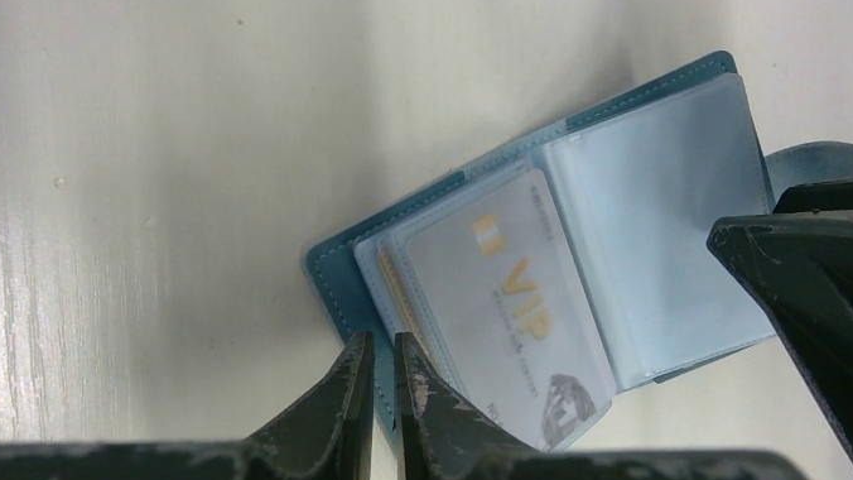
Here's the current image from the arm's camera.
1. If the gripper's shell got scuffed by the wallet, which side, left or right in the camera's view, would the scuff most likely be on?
right
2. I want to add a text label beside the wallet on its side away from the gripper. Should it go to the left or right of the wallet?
right
